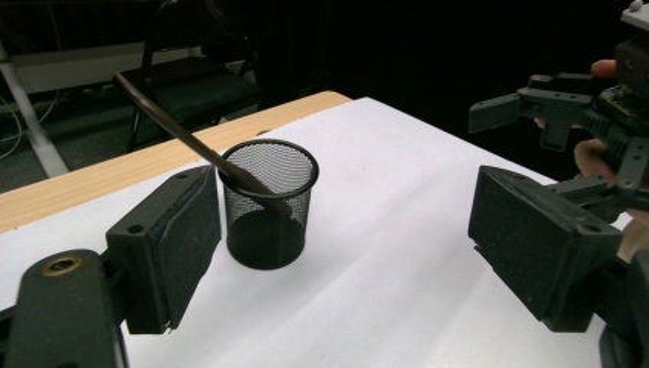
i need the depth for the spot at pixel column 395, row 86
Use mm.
1379 millimetres
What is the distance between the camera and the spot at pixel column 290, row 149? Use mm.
330 millimetres
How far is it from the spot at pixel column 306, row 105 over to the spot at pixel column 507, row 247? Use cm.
61.4 centimetres
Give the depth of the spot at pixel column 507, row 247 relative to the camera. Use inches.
3.5 inches
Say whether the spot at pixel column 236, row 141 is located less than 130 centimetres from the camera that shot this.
yes
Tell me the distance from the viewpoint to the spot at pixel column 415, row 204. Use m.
0.437 metres
